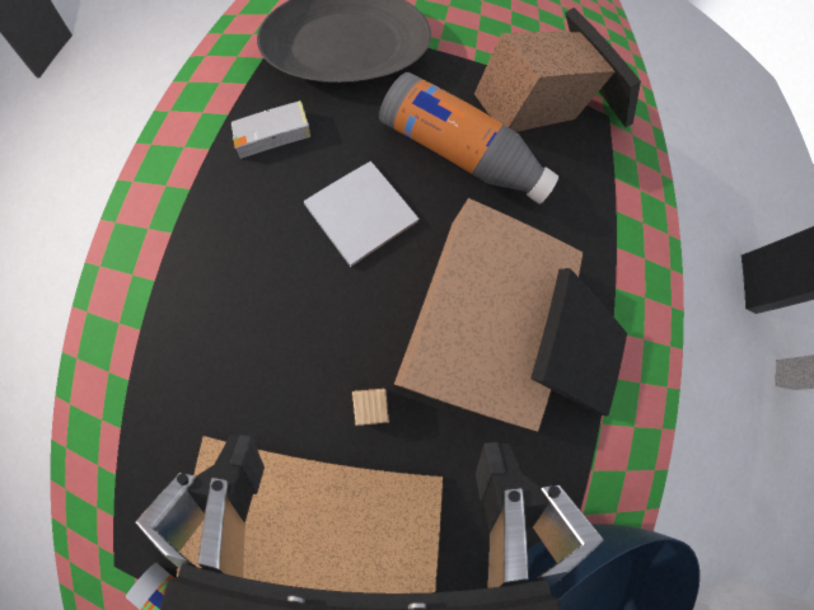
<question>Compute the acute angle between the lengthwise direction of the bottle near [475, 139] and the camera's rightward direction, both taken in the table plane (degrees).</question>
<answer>around 31 deg</answer>
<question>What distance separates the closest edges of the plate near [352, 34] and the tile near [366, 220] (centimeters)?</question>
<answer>around 8.2 cm</answer>
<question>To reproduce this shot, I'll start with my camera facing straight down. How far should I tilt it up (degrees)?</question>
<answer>around 14 deg</answer>
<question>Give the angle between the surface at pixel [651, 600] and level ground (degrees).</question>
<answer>around 79 deg</answer>
